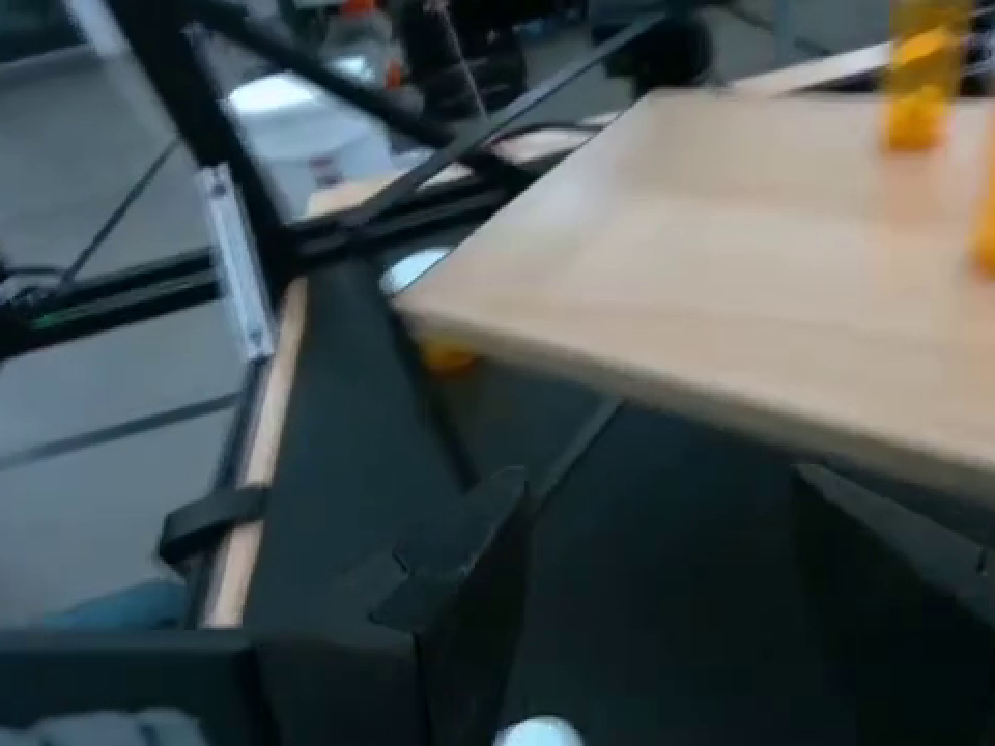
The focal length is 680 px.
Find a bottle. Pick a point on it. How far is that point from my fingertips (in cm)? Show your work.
Where the fingertips would meet: at (658, 491), depth ~ 10.9 cm
Bottle: at (915, 75), depth ~ 23.4 cm
Forward = object depth - fingertip depth = 23.4 - 10.9 = 12.5 cm
Right of the fingertips ~ 10.2 cm
Down from the fingertips ~ -12.4 cm
Distance = sqrt(forward**2 + right**2 + down**2) = sqrt(12.5**2 + 10.2**2 + (-12.4)**2) = 20.3 cm
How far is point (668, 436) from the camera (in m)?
0.365
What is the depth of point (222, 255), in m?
0.502
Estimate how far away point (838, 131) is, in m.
0.275
